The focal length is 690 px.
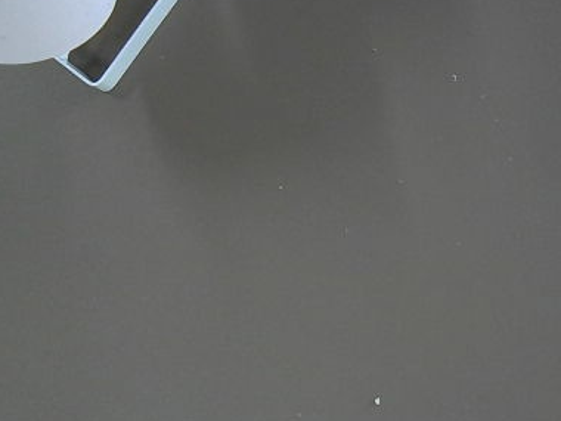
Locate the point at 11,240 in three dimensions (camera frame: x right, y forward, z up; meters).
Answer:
(-0.142, 0.379, -0.016)

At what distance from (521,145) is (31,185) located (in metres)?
0.255

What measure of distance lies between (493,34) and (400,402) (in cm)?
18.8

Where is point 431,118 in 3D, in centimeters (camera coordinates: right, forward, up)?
(7.5, 33.7, 4.6)

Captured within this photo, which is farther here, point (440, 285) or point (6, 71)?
point (6, 71)

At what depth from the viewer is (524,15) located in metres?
0.330

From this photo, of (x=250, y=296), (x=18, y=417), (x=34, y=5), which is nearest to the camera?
(x=34, y=5)

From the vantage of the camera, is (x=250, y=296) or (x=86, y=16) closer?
(x=86, y=16)

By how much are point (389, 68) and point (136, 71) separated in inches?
5.19

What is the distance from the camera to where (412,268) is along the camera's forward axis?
0.336 metres

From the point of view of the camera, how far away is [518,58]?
1.081 ft

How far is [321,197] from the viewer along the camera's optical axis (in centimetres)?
34.7

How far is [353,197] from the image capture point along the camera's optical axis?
1.126 feet

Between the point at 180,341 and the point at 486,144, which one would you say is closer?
the point at 486,144

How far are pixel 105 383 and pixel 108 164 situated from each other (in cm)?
11.3

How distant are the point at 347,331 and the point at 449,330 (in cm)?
5.0

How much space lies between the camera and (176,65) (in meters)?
0.365

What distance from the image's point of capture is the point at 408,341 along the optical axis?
1.098 feet

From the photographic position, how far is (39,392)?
0.373 m

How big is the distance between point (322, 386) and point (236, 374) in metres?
0.044

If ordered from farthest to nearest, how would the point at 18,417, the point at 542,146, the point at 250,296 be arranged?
1. the point at 18,417
2. the point at 250,296
3. the point at 542,146

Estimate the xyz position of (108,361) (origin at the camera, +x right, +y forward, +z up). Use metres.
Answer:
(-0.088, 0.365, -0.078)

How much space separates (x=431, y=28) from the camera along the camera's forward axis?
1.112ft
